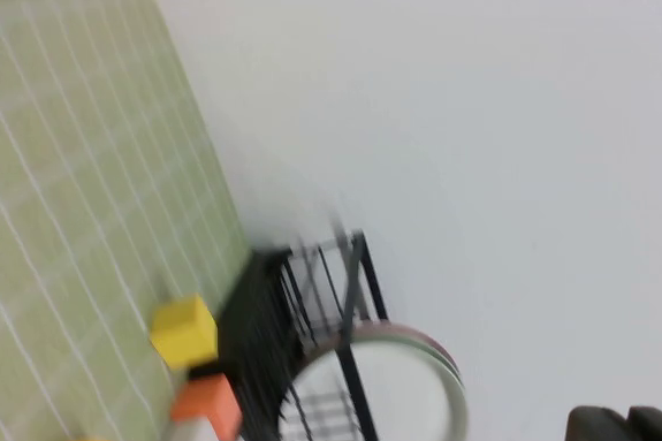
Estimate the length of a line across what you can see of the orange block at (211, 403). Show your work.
Physical span ~ 4.8 cm
Edges: (183, 390), (241, 418)
Apparent span = sqrt((241 - 183)**2 + (418 - 390)**2) = 64 px
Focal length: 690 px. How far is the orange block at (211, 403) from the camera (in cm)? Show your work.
Distance = focal length * physical span / apparent span = 690 * 4.8 / 64 = 51.8 cm
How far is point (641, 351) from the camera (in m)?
0.852
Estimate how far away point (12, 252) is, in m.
0.366
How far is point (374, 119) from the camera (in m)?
0.772
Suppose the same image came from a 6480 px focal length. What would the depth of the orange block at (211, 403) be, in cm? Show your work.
Distance = focal length * physical span / apparent span = 6480 * 4.8 / 64 = 486.0 cm
